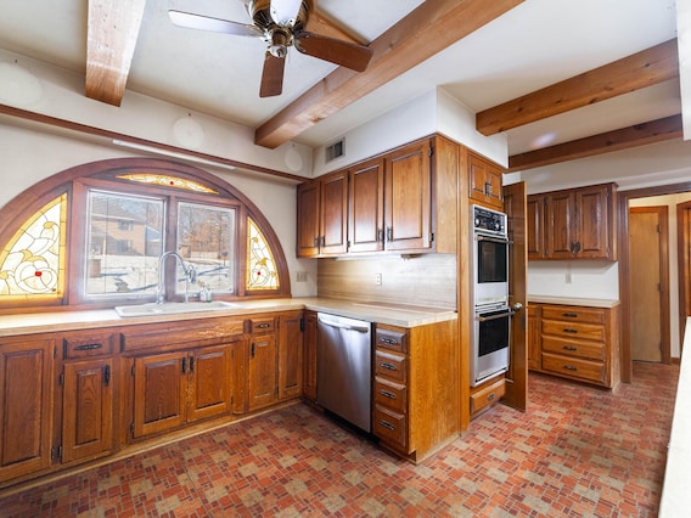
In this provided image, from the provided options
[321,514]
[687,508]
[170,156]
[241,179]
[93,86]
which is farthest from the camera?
[241,179]

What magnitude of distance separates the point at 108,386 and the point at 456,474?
87.8 inches

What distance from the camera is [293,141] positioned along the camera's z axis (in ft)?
11.0

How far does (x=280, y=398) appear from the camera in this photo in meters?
2.83

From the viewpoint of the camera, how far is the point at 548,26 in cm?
181

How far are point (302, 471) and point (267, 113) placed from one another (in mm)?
2717

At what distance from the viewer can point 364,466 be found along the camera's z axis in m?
2.09

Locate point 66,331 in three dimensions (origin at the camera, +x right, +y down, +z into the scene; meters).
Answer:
(-1.66, 0.43, 1.85)

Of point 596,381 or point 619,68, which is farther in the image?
point 596,381

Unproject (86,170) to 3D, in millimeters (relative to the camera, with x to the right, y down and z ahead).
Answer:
(-1960, -667, 2372)

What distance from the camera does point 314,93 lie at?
2.34 m

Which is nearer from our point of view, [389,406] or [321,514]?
[321,514]

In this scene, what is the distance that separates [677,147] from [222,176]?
450 cm

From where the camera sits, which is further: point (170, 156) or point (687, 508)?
point (170, 156)

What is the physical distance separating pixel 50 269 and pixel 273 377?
185 cm

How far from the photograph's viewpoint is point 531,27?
5.96 ft

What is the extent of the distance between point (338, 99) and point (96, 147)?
1.90 m

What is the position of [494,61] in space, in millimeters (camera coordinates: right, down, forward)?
(927, -1240, 2109)

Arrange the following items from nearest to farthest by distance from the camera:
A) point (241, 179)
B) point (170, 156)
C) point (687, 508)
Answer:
point (687, 508), point (170, 156), point (241, 179)

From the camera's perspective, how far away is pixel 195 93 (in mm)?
2453

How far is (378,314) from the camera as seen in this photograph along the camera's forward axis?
234cm

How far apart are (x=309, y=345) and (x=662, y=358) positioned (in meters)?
4.53

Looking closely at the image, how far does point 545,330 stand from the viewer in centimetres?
376
